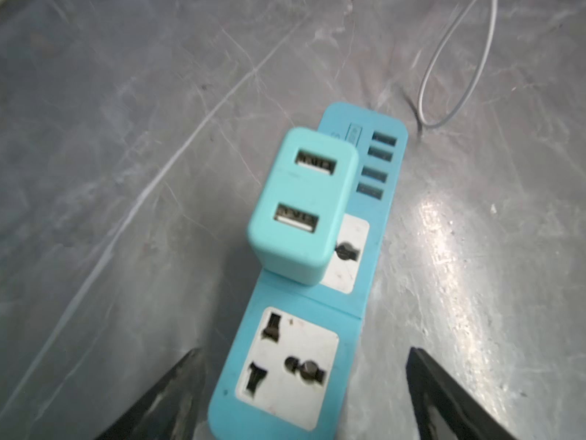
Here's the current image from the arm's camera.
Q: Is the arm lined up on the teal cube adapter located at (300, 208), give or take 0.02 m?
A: Nope
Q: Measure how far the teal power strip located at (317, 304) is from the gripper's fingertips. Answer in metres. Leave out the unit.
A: 0.020
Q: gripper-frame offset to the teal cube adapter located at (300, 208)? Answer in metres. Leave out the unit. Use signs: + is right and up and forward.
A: [-0.004, 0.055, 0.011]
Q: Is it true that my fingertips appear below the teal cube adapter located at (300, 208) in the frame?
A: Yep
